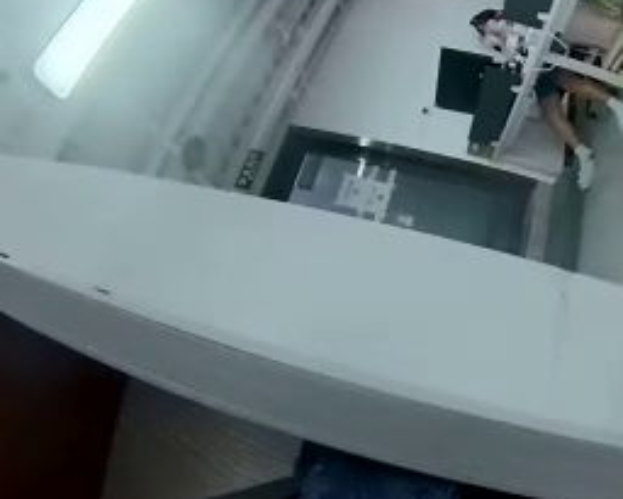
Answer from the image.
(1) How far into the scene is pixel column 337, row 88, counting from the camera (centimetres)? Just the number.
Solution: 365.2
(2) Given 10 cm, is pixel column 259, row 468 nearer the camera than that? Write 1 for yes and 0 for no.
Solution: 0
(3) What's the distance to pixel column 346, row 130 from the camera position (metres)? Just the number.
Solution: 3.497
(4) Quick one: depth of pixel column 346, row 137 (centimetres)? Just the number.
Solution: 345.2
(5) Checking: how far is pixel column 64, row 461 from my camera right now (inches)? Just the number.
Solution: 6.6
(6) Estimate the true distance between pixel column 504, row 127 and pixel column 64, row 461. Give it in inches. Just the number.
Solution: 126.8
